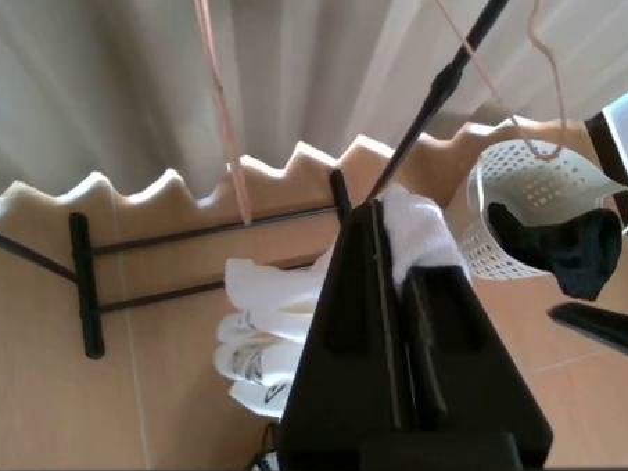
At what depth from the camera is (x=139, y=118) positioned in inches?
41.78

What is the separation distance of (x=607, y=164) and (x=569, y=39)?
27.59 inches

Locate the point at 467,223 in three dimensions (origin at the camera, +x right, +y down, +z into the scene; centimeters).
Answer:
(42.2, -3.3, 120.5)

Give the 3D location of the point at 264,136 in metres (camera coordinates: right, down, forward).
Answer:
(-0.131, -0.267, 1.233)

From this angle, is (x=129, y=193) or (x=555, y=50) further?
(x=129, y=193)

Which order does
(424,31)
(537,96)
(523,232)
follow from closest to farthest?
(424,31)
(523,232)
(537,96)

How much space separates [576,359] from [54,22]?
157.4cm

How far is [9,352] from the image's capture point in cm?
121.8

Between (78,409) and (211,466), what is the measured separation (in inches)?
14.49

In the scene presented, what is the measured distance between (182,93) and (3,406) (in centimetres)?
91.4

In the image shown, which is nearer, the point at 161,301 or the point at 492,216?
the point at 161,301

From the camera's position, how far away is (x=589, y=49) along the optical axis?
113.5 centimetres

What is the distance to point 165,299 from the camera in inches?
50.69

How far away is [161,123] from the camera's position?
1019 millimetres

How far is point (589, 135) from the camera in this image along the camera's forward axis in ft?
5.312

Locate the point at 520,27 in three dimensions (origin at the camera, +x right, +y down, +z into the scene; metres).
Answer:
(0.467, -0.473, 0.982)

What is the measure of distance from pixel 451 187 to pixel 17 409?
4.518 ft

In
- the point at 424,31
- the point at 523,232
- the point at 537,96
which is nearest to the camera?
the point at 424,31

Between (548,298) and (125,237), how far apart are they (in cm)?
132.0

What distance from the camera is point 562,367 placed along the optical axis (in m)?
1.362

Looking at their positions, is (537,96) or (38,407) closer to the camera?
(38,407)

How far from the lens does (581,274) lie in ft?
3.568

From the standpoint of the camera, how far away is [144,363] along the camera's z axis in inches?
49.04
